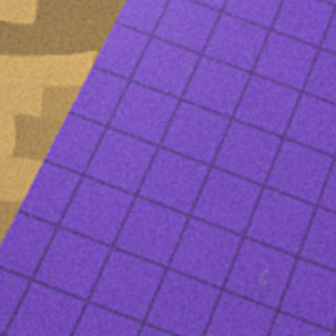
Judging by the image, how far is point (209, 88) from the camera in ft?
0.86

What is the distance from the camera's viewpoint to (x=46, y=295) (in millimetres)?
241

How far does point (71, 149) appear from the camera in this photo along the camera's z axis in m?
0.26

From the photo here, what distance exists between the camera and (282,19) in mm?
271

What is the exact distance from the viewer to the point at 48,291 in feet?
0.79

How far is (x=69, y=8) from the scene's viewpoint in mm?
1042
